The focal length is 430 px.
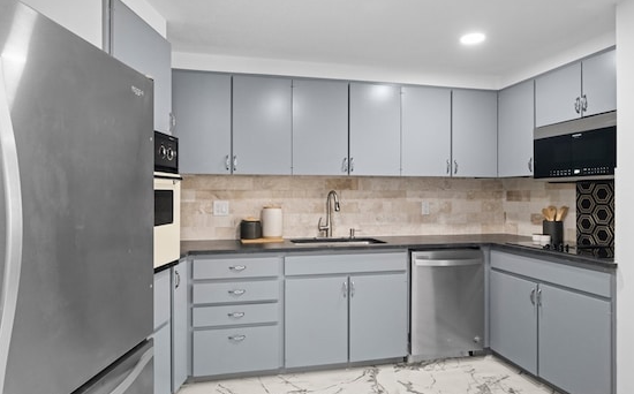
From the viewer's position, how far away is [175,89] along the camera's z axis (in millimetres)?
3110

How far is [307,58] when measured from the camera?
3272mm

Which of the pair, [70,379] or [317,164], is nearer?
[70,379]

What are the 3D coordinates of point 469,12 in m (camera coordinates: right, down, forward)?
(0.87, -1.06, 2.49)

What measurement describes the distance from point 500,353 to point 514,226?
1262mm

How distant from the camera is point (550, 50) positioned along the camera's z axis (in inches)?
122

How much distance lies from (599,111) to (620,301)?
3.88 feet

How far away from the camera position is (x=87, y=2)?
190cm

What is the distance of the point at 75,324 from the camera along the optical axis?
3.40ft

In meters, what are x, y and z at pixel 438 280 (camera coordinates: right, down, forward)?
(0.92, 0.64, 3.26)

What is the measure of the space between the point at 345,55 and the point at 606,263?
215cm

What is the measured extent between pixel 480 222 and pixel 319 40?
2.34 m

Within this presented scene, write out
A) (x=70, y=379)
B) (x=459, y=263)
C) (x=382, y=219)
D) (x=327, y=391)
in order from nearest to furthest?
(x=70, y=379), (x=327, y=391), (x=459, y=263), (x=382, y=219)

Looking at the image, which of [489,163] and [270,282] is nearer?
[270,282]

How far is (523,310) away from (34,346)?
2.99 metres

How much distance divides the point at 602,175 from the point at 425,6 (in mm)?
1430

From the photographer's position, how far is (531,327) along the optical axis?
293 cm

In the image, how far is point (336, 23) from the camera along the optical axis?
8.67 feet

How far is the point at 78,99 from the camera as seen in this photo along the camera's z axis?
41.7 inches

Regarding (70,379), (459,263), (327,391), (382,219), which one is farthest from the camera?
(382,219)

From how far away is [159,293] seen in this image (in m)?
2.34

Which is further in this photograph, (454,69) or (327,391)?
(454,69)

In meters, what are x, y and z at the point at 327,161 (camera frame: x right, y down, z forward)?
(0.08, -0.28, 3.39)
